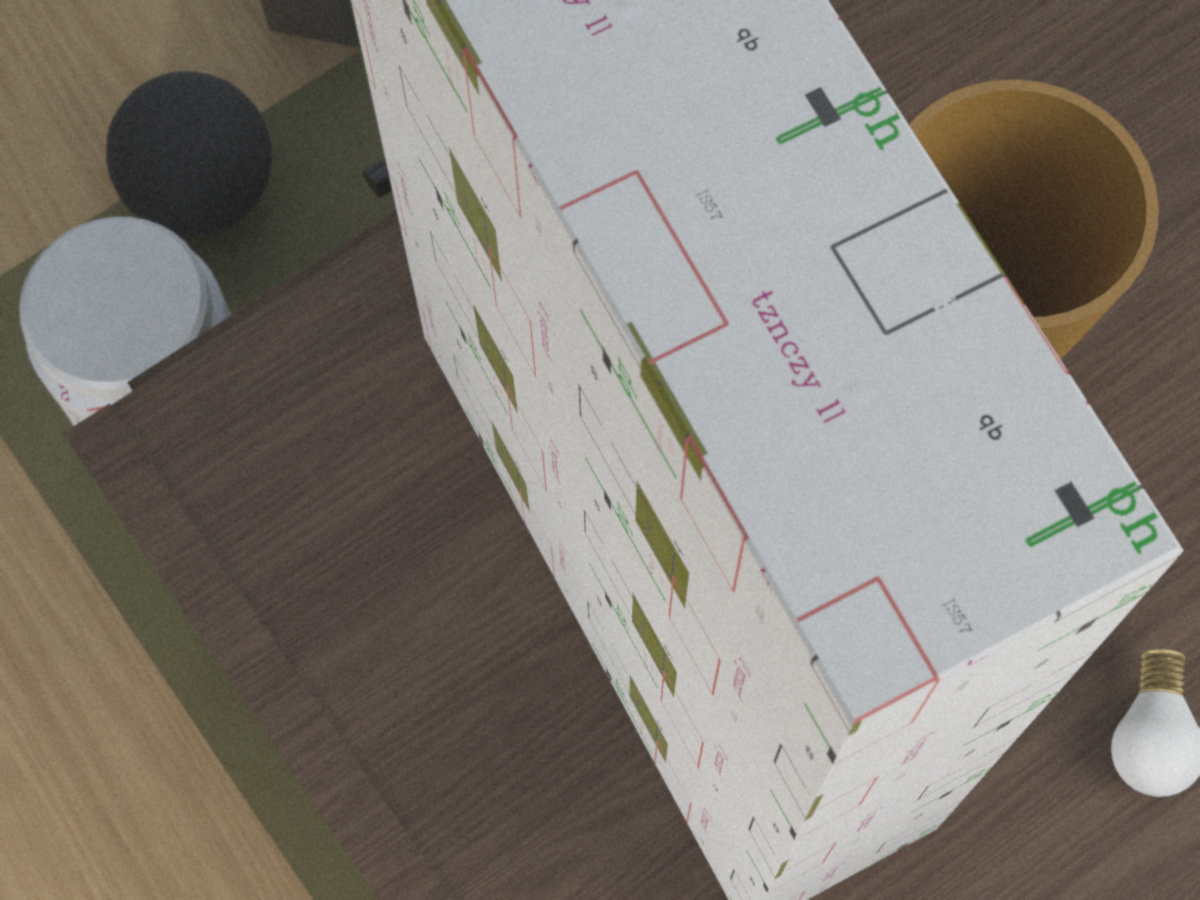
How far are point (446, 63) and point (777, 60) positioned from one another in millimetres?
61

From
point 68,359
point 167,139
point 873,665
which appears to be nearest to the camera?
point 873,665

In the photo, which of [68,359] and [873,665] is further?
[68,359]

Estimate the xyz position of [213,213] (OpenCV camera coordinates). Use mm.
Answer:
(-151, -93, 835)

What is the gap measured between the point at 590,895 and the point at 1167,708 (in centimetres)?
16.2

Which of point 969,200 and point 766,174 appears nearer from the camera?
point 766,174

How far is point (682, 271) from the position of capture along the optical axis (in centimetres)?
34.4

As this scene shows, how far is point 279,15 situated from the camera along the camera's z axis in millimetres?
892

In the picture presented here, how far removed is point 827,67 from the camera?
356 mm

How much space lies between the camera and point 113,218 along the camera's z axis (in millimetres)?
755

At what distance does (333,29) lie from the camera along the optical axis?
35.16 inches

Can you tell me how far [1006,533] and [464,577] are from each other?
0.964ft

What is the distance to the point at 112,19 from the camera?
35.79 inches

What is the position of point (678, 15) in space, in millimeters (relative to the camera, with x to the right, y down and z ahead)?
(13, -73, 359)

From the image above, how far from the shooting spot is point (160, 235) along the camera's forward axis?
0.752 metres

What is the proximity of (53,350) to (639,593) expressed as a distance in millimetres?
346

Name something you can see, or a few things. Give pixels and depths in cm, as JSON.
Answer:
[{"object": "bulb", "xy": [1158, 730], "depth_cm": 56.4}]

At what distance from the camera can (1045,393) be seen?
336 mm
